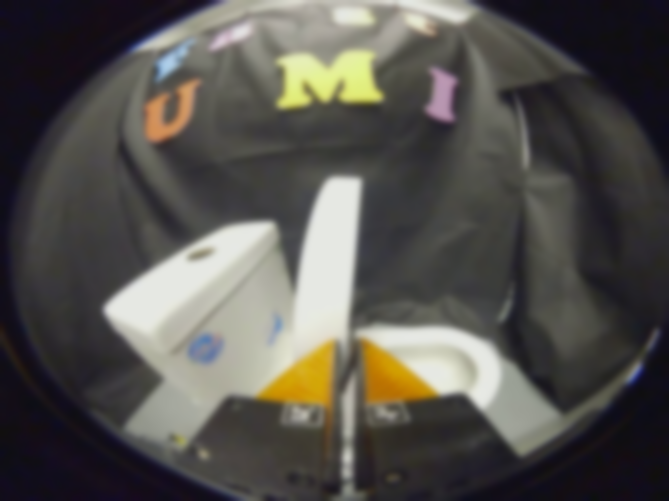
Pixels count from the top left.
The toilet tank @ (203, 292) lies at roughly 8.2in from the camera.
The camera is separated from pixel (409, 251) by 40.8in.
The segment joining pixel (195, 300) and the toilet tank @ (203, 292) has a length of 0.6in.
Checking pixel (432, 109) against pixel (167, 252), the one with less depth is pixel (432, 109).
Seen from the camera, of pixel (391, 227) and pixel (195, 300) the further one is pixel (391, 227).
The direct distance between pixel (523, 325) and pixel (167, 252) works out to 75.6in.
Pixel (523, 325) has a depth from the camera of 30.5in.
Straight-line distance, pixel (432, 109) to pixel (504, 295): 44.0in.
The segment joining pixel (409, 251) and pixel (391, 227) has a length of 6.4in.
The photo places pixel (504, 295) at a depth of 36.7in.
